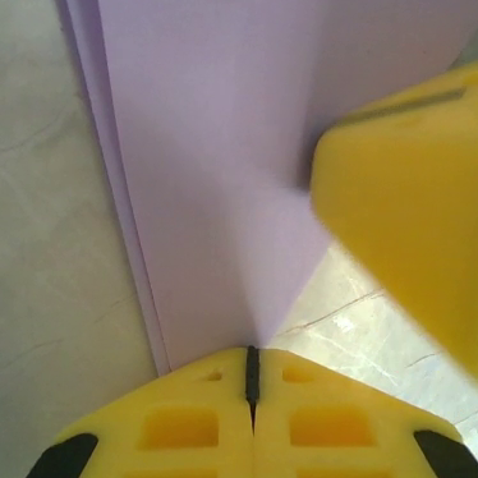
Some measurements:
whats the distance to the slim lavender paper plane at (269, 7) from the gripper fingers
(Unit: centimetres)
6.5
